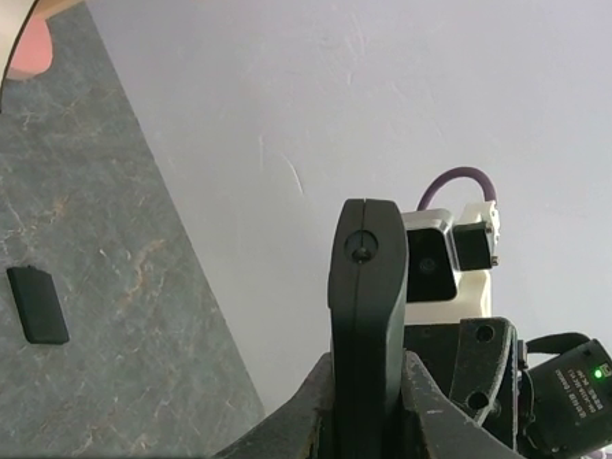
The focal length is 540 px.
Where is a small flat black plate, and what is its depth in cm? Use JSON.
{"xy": [39, 304], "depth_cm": 38.5}
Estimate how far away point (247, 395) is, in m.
0.722
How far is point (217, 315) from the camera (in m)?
0.728
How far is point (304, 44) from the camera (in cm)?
73.8
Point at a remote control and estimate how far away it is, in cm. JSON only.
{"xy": [367, 310], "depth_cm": 8.5}
